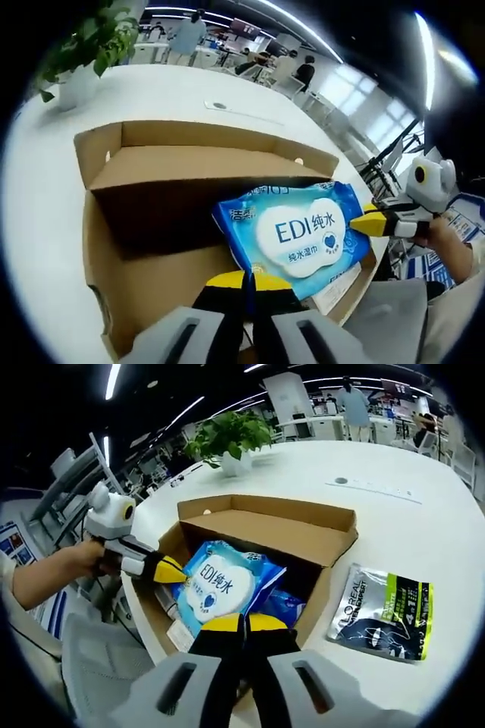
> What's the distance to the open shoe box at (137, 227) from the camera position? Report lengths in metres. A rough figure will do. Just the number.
0.11
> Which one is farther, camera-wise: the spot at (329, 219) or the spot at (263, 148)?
spot at (263, 148)
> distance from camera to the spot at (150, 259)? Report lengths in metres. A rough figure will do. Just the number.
0.13
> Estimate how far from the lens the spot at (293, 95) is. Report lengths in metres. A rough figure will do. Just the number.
2.26
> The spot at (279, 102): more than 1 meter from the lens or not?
No
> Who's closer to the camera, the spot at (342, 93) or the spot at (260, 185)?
spot at (260, 185)
